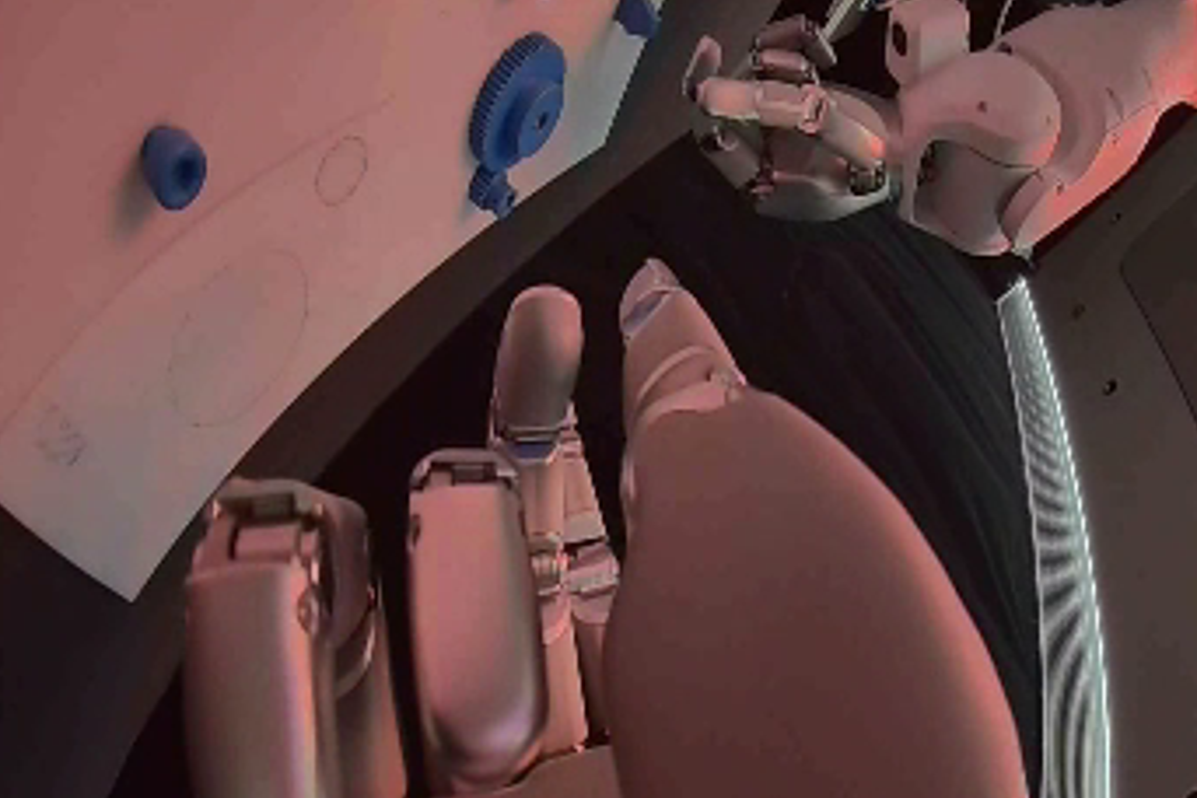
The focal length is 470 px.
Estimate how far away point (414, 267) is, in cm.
22.4
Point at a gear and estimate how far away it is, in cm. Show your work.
Position in the image: (519, 92)
Endpoints: (487, 169), (551, 41)
Apparent size = √((551 - 487)² + (169 - 41)²) = 143 px
Physical size ≈ 5.9 cm
Distance from the camera = focal length · physical size / apparent size = 470 · 5.9 / 143 = 19.4 cm
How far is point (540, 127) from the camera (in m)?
0.212
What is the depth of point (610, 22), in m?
0.235
